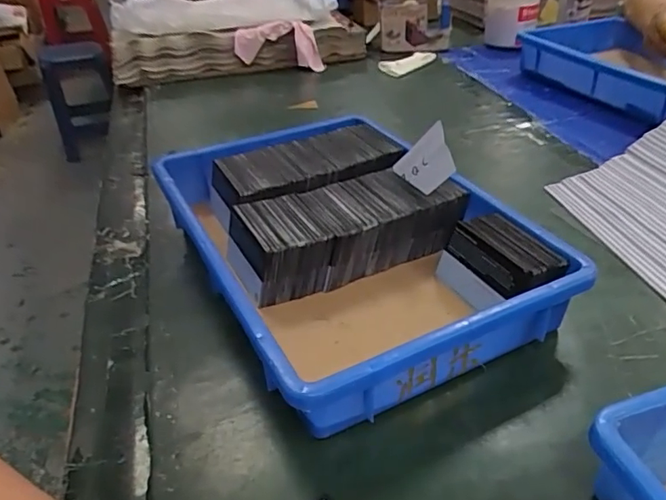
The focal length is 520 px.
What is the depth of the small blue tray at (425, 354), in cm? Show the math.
Edges: (265, 385), (570, 245)
True size ≈ 30.1 cm
Size in the image = sqrt((570 - 265)^2 + (385 - 245)^2) = 336 px
Distance from the camera = focal length * true size / size in the image = 520 * 30.1 / 336 = 46.6 cm
